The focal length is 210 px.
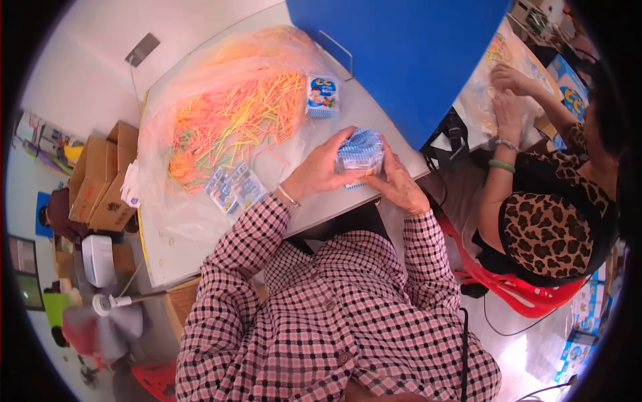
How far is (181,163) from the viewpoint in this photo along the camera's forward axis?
0.459 metres

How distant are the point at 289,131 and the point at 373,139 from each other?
0.190 m

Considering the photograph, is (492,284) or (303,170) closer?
(303,170)

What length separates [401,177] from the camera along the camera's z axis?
314 millimetres

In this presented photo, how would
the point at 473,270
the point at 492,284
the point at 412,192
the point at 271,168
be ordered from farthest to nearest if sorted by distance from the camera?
the point at 473,270 > the point at 492,284 > the point at 271,168 > the point at 412,192

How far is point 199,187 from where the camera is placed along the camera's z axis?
44.0 centimetres

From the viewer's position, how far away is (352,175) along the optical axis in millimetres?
322

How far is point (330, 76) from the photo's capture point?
37.7cm

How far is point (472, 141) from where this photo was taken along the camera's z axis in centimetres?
34.4

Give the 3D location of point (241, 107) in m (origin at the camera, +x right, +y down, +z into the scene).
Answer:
(-0.197, -0.229, 0.447)

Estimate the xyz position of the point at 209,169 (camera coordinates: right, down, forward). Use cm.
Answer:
(-27.1, -7.5, 44.7)

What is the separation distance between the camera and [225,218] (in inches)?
15.59

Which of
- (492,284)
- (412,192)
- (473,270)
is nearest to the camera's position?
(412,192)

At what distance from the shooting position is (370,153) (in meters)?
0.301

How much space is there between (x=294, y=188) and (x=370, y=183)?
130 millimetres

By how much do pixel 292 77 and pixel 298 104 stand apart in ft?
0.254

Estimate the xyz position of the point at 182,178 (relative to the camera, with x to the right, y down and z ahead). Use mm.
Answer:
(-369, -57, 459)

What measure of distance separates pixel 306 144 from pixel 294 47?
0.734 feet

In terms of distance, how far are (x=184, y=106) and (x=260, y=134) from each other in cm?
28.0

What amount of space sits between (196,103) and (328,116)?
1.246 feet

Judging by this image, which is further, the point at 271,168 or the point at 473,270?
the point at 473,270

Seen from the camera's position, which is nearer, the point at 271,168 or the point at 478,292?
the point at 271,168

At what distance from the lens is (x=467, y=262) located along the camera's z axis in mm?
613
